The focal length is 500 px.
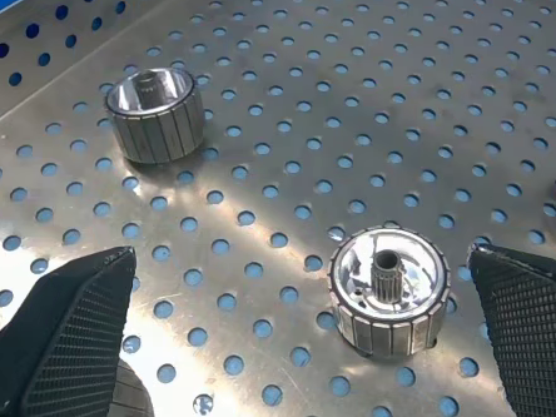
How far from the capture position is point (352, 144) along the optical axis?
22.8 centimetres

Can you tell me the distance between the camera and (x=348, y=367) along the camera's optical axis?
172 mm

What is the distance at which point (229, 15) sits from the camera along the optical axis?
10.73 inches

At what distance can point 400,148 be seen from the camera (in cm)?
22.9

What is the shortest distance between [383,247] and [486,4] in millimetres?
200

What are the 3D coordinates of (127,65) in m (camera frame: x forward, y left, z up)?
(0.246, 0.077, 0.073)

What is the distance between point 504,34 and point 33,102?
9.87 inches

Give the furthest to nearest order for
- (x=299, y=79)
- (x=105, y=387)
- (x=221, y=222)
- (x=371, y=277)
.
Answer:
(x=299, y=79), (x=221, y=222), (x=371, y=277), (x=105, y=387)

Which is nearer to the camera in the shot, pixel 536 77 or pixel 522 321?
pixel 522 321

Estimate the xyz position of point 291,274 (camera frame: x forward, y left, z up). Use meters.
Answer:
(0.189, -0.005, -0.025)

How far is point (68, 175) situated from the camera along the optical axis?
0.676 ft

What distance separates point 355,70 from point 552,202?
0.361ft

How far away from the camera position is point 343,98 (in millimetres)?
243

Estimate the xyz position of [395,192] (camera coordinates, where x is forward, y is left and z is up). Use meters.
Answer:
(0.215, -0.050, 0.007)

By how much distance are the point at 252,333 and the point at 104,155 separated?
0.338 feet

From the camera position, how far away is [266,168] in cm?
21.6

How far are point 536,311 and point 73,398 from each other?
2.87 inches

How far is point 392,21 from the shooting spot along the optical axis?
28.0cm

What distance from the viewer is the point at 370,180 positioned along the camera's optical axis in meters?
0.218

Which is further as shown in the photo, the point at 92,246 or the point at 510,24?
the point at 510,24

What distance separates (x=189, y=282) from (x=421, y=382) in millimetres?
89

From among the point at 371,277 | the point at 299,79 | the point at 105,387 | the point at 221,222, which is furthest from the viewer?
the point at 299,79

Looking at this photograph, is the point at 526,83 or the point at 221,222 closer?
the point at 221,222
